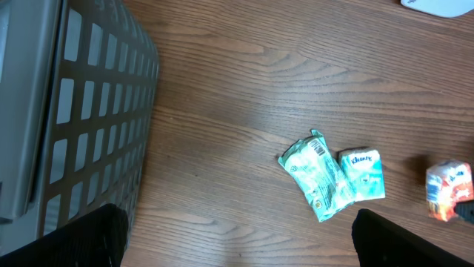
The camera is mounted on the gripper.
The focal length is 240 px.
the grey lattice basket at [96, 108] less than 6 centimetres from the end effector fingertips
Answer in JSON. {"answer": false}
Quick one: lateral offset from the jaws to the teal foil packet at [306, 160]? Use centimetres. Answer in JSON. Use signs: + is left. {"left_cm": -10.2}
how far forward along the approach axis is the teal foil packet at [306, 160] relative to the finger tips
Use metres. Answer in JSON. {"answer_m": 0.233}
